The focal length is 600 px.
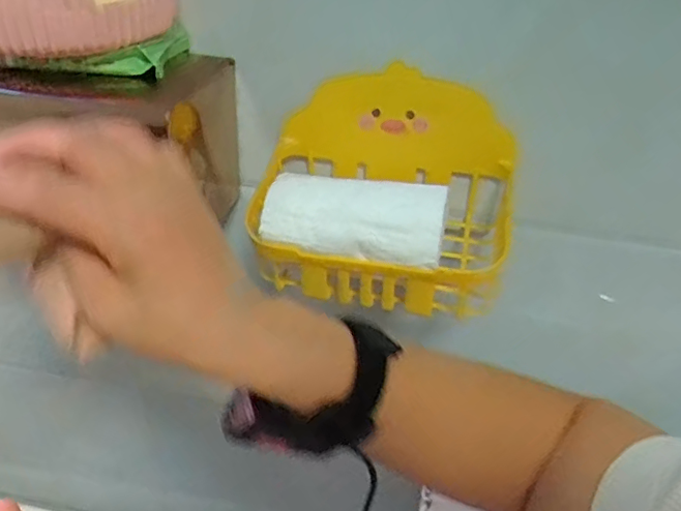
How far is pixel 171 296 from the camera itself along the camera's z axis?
259 millimetres

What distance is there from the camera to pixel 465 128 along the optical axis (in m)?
0.43

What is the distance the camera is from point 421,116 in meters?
0.44

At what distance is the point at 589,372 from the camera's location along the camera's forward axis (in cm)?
61.2

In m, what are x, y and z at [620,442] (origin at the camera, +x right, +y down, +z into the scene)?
(0.157, 0.105, 0.335)

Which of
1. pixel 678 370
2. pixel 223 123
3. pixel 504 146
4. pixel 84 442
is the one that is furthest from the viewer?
pixel 84 442

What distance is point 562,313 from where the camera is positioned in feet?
1.90

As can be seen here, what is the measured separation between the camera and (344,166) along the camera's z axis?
481 millimetres

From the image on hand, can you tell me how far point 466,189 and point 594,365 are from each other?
10.19 inches

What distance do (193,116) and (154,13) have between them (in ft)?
0.32

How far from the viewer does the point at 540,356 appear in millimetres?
641

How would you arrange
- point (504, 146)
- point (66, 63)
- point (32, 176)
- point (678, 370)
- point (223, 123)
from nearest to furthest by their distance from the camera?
point (32, 176), point (66, 63), point (504, 146), point (223, 123), point (678, 370)

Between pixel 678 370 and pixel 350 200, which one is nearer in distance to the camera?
pixel 350 200

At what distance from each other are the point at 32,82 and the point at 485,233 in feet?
1.16

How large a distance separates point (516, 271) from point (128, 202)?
0.42m

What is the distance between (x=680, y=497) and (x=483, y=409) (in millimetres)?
106

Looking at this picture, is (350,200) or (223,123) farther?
(223,123)

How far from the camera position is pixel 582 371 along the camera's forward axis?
2.024 ft

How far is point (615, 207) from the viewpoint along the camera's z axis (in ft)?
1.45

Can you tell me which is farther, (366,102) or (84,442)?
(84,442)

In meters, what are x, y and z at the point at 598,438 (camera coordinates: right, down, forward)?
(0.146, 0.103, 0.337)

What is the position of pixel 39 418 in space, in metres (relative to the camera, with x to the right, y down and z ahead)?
(-0.471, 0.255, 0.935)

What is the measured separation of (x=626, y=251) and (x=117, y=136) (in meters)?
0.39
